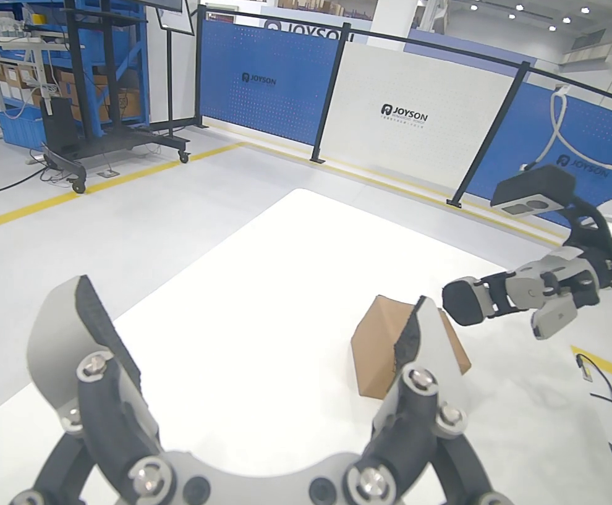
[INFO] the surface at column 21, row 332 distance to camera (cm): 84.2
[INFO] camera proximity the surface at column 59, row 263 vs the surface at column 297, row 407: surface at column 297, row 407
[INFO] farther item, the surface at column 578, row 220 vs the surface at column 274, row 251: surface at column 274, row 251
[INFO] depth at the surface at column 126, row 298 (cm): 109.6
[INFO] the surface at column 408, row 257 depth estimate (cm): 62.5
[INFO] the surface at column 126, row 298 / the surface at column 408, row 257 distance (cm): 105.4
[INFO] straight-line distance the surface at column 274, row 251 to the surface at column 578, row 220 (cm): 38.2
